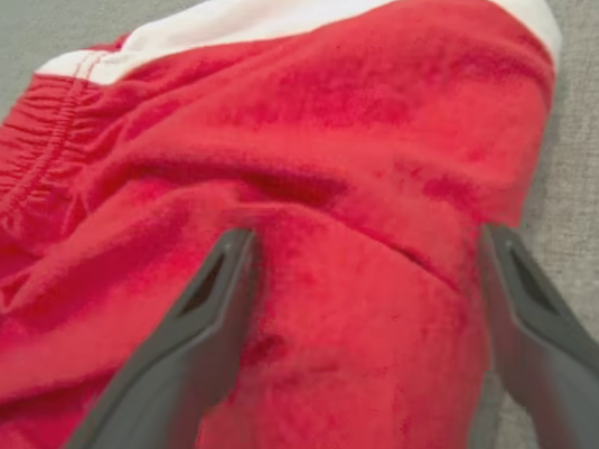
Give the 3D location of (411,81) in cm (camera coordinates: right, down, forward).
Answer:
(2.4, -3.1, 11.7)

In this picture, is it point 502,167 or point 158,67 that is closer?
point 502,167

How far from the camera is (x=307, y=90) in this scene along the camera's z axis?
119 millimetres

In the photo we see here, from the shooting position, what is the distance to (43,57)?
0.306 m

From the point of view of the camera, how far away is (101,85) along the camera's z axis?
0.519 ft

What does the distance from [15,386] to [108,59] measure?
9.4cm

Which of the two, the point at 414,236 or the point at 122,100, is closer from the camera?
the point at 414,236

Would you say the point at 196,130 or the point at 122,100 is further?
the point at 122,100

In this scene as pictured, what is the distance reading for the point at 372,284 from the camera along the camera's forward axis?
3.75 inches

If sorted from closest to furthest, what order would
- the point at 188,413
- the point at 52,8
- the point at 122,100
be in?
1. the point at 188,413
2. the point at 122,100
3. the point at 52,8

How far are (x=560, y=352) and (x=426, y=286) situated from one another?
2.6 cm

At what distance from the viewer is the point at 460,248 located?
0.102 metres

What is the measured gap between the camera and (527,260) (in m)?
0.090

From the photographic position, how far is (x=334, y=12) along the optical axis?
0.137 m

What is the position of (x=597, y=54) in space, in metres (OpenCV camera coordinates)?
(0.085, -0.049, 0.149)

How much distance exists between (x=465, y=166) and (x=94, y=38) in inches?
9.81

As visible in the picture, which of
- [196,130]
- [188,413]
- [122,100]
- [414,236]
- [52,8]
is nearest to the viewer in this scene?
[188,413]

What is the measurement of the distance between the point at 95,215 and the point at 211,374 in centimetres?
6.0

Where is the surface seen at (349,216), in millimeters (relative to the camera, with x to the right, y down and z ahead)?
(10, -2, 104)

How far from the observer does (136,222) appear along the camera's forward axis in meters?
0.118

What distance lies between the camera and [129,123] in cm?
14.3

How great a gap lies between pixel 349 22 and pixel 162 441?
96 mm

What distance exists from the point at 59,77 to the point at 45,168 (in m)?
0.033
